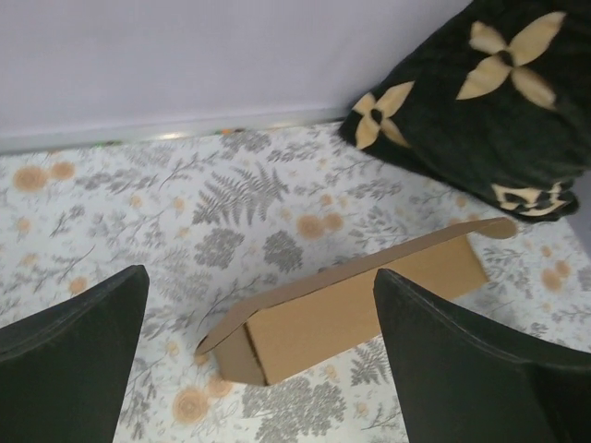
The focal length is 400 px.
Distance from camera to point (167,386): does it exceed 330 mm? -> yes
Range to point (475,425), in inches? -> 3.2 in
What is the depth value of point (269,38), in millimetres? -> 522 mm
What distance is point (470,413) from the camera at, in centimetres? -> 8.3 cm
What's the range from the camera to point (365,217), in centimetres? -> 63.3 cm
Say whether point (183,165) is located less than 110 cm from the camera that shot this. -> yes
